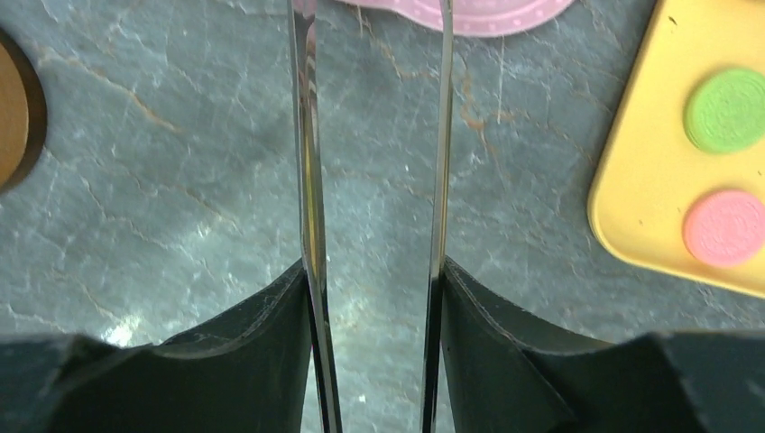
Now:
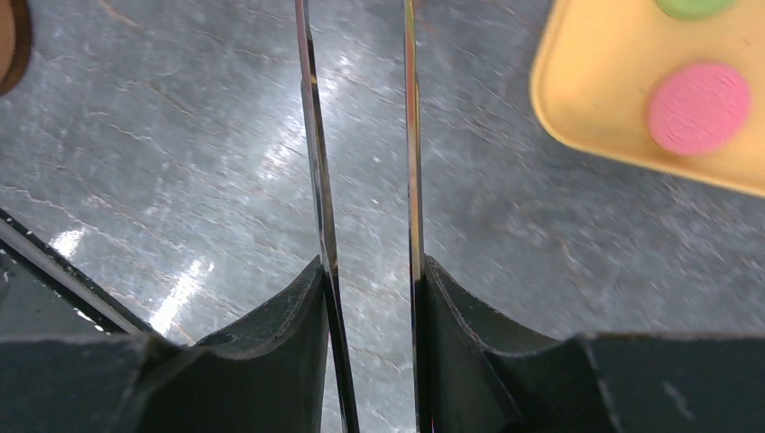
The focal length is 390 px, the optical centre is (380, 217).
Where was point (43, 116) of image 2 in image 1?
[46, 221]
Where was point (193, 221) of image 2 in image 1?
hidden
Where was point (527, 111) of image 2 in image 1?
[580, 225]
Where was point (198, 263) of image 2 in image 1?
hidden
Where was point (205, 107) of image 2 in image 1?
[250, 216]
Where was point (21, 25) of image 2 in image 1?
[36, 126]
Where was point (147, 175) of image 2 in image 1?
[173, 286]
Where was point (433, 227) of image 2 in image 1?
hidden
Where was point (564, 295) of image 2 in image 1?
hidden
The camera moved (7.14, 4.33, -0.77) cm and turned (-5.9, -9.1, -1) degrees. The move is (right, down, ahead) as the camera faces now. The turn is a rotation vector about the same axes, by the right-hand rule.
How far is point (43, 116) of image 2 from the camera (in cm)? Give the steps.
In image 1: (46, 221)
Lens distortion: small
With the camera's turn undone = (46, 221) rotated by (5.9, 9.1, 1) degrees = (140, 178)
Shift in x = 140 - 43 = 97 px
Pixels from centre = 140 - 380 = -240 px
Depth = (focal length × move right - pixels from centre × move ahead) / shift = (390 × 7.14 - (-240) × (-0.77)) / 97 = (2784.6 - 184.8) / 97 = 2599.8 / 97 = 26.8 cm
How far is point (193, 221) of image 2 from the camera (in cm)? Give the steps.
In image 1: hidden, so can't triangulate
Depth ≈ 26.8 cm
